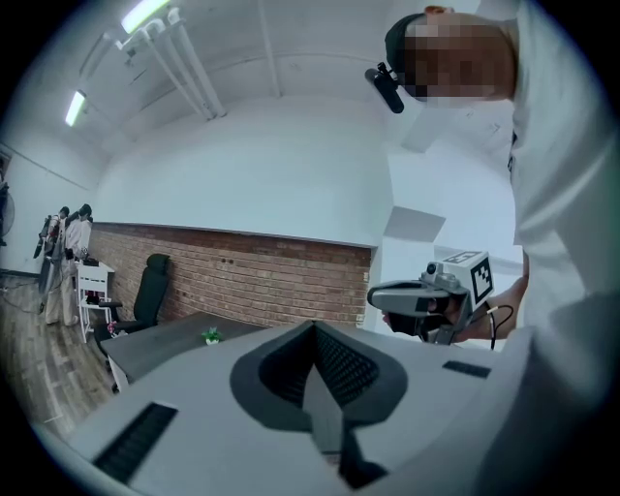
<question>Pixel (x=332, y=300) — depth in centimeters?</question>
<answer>101.4 cm</answer>
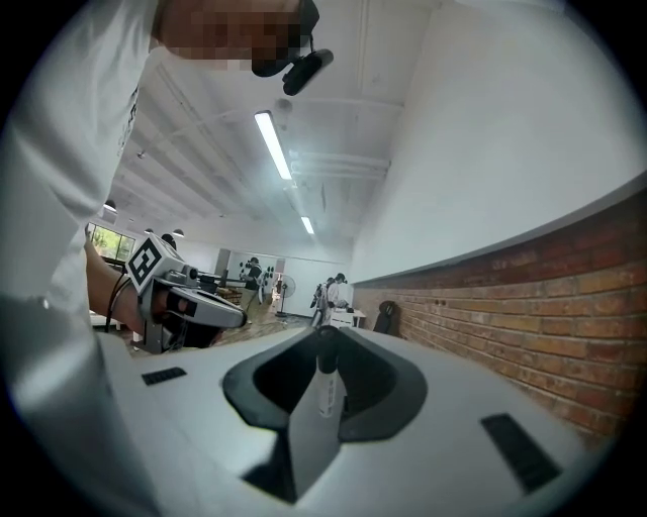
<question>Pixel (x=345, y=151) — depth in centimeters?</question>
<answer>204.6 cm</answer>
